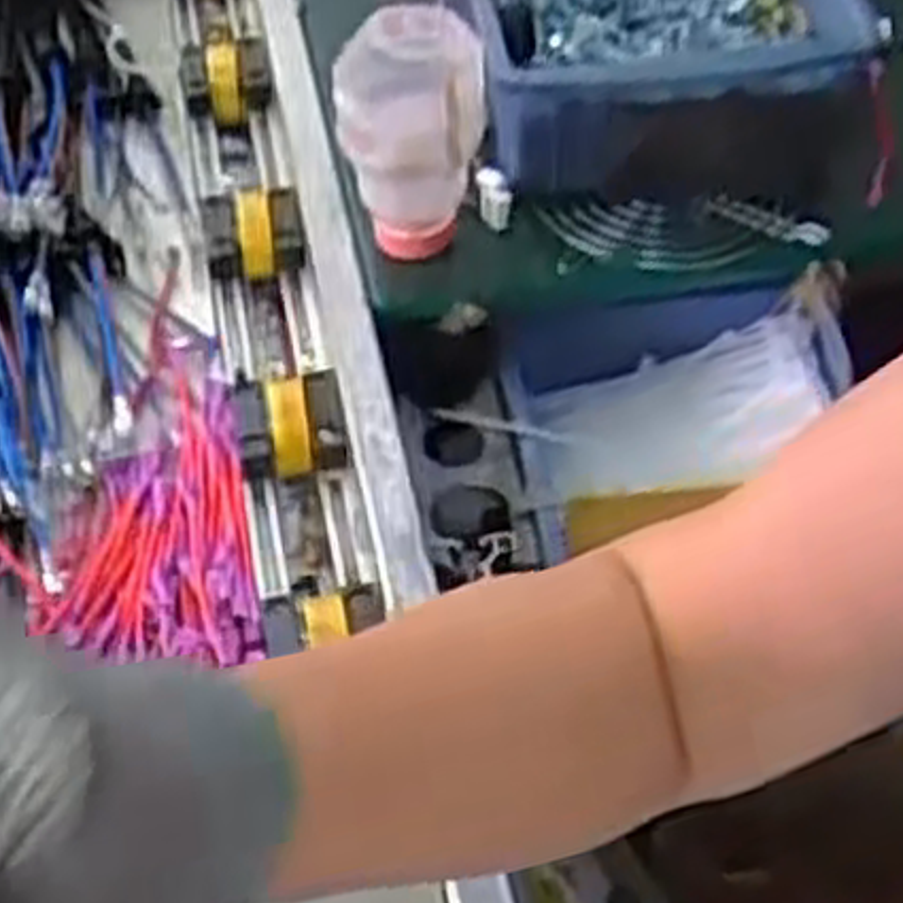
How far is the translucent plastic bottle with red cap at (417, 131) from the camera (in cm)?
73.7
